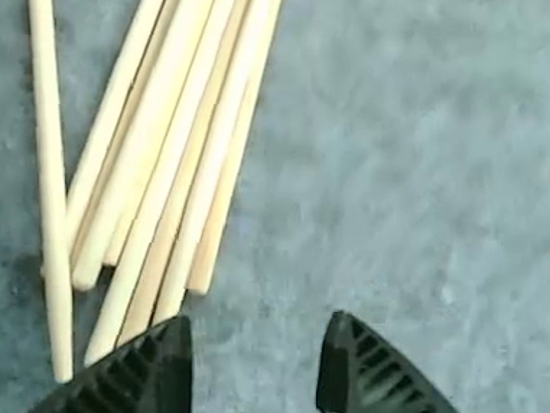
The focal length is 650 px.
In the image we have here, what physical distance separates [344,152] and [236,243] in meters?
0.042

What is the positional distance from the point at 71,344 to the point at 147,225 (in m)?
0.033

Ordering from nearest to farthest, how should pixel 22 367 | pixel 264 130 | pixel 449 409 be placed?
pixel 449 409
pixel 22 367
pixel 264 130

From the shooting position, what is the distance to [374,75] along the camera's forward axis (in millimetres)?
195

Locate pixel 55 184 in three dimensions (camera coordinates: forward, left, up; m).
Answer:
(0.152, 0.052, 0.005)

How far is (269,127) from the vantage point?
0.587 feet

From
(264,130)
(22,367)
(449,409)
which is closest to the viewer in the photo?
(449,409)

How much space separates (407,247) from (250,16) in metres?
0.078

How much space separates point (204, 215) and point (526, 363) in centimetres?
9.8

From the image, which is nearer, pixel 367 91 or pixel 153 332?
pixel 153 332

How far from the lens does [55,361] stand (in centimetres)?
14.3

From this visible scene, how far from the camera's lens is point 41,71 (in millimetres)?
160

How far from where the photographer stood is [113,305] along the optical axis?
14.9 centimetres

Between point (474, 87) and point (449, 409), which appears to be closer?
point (449, 409)

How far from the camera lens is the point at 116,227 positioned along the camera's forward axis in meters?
0.154

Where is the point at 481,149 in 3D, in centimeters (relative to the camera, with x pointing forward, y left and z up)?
(19.9, -6.2, 1.7)

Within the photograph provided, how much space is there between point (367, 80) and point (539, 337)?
0.088 metres

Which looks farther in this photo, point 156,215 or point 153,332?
point 156,215

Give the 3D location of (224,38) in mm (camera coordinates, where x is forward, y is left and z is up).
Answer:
(181, 14, 47)

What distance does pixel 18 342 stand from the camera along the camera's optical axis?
14.3cm

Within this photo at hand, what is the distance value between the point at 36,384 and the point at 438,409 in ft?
0.291

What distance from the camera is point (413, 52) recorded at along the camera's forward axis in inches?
7.98

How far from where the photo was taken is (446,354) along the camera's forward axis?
0.577 ft
